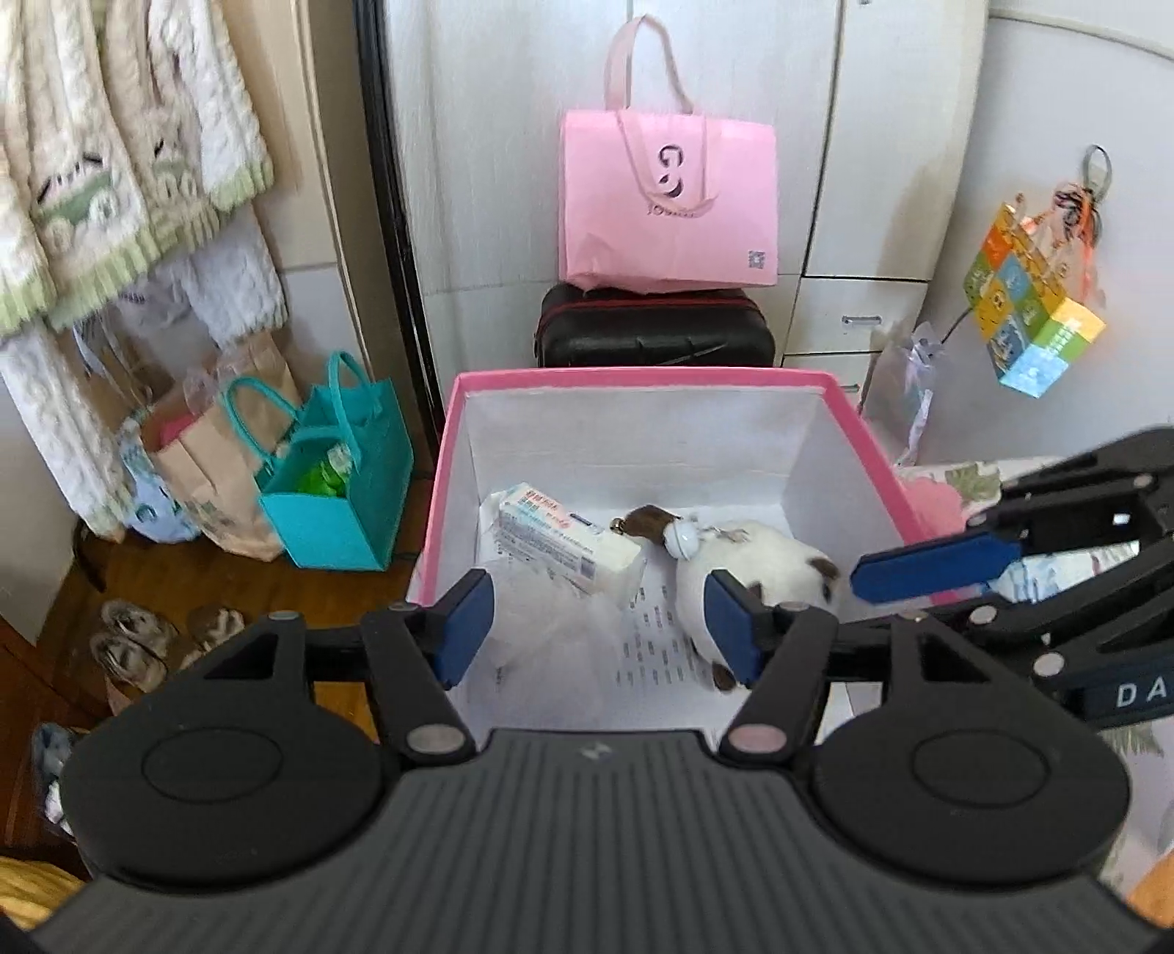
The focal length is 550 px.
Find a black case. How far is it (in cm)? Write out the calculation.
Pixel: (605, 326)
Edges: (538, 325), (766, 325)
Size in the image = 766 - 538 = 228 px
True size ≈ 34.4 cm
Distance from the camera = focal length · true size / size in the image = 550 · 34.4 / 228 = 83.0 cm
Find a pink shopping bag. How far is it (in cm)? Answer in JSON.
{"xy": [666, 203], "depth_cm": 71.2}
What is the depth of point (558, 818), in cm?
4.5
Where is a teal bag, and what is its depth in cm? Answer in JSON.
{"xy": [348, 531], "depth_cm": 77.9}
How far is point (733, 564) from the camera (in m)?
0.24
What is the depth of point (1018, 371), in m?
0.66
